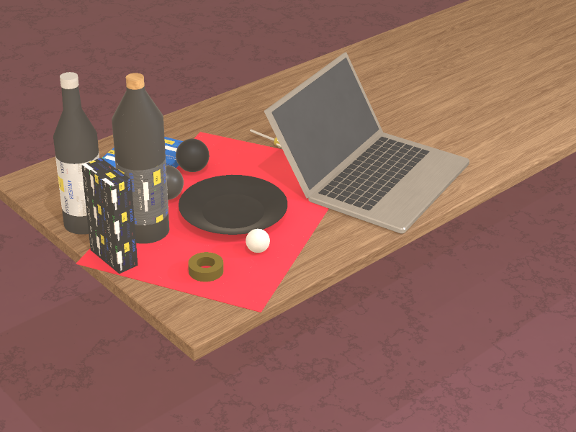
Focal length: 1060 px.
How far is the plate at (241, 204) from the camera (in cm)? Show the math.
Actual span ≈ 20.4 cm
Opposite edges: (178, 204), (287, 204)
Span in the image = 287 - 178 = 109 px
Depth = focal length * actual span / span in the image = 1060 * 20.4 / 109 = 198.4 cm
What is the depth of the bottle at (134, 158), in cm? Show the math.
Actual span ≈ 8.5 cm
Opposite edges: (115, 160), (165, 156)
Span in the image = sqrt((165 - 115)^2 + (160 - 156)^2) = 50 px
Depth = focal length * actual span / span in the image = 1060 * 8.5 / 50 = 180.2 cm
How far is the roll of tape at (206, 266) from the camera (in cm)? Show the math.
Actual span ≈ 5.8 cm
Opposite edges: (189, 266), (222, 266)
Span in the image = 222 - 189 = 33 px
Depth = focal length * actual span / span in the image = 1060 * 5.8 / 33 = 186.3 cm
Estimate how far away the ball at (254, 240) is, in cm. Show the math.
Actual span ≈ 4.2 cm
Opposite edges: (245, 240), (269, 240)
Span in the image = 269 - 245 = 24 px
Depth = focal length * actual span / span in the image = 1060 * 4.2 / 24 = 185.5 cm
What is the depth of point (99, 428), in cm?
247.8
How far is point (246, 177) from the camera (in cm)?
205.9
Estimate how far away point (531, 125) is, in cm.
229.8
